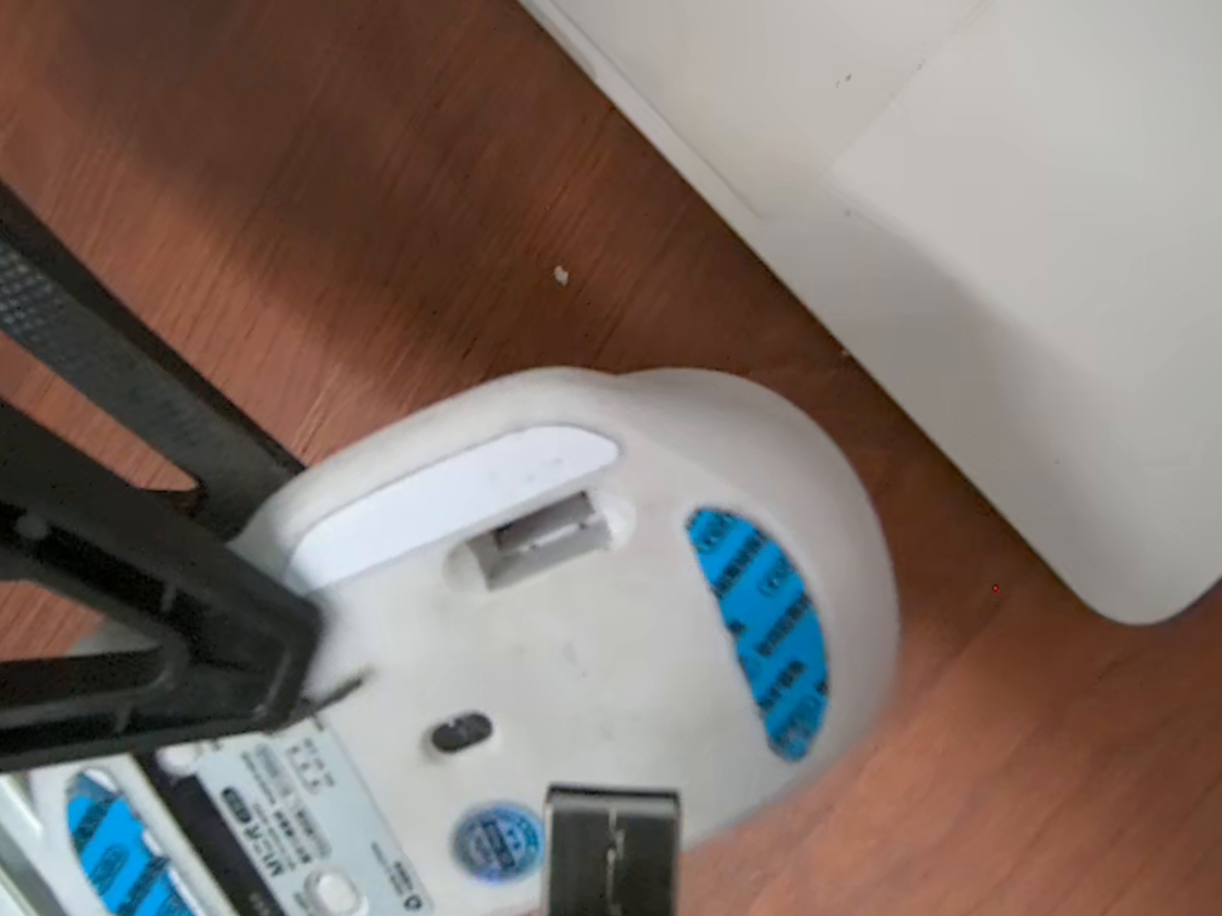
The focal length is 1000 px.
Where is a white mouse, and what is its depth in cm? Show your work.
Position in the image: (591, 560)
Opposite edges: (42, 838), (867, 500)
Apparent size = sqrt((867 - 42)^2 + (838 - 500)^2) = 892 px
Actual size ≈ 11.0 cm
Distance from the camera = focal length * actual size / apparent size = 1000 * 11.0 / 892 = 12.3 cm
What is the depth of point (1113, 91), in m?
0.158
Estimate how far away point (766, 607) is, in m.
0.117
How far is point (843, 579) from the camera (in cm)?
12.1
